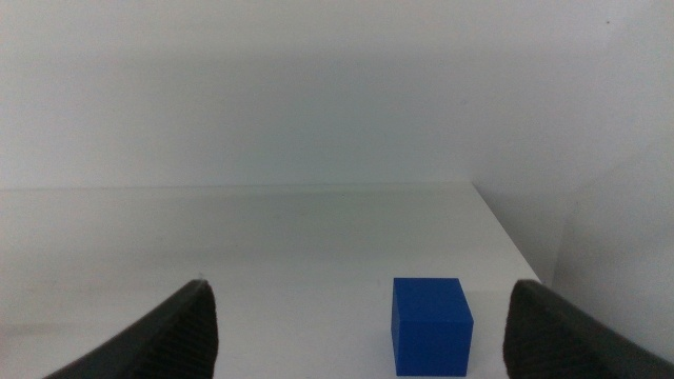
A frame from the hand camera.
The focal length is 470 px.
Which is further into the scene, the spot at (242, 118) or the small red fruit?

Can't see any small red fruit.

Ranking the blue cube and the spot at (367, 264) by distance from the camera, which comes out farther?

The spot at (367, 264).

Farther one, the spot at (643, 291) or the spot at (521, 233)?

The spot at (521, 233).

